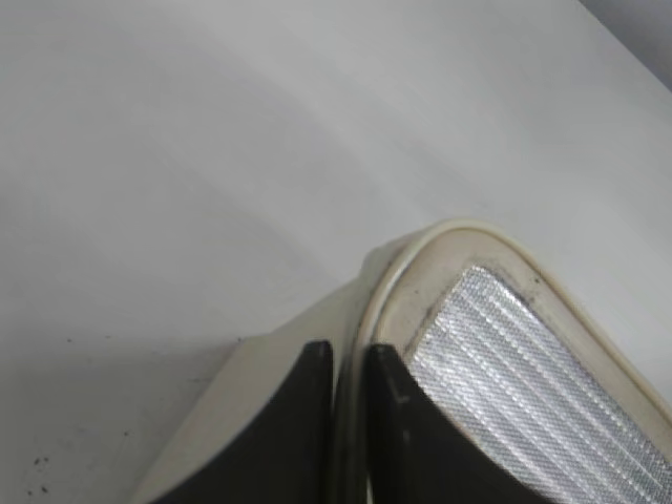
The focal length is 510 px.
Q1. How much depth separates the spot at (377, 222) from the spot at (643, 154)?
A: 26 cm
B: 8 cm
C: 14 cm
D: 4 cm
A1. C

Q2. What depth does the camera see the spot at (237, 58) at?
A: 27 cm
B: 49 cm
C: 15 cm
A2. A

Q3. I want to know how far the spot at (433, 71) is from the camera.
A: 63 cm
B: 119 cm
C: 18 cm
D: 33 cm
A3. D

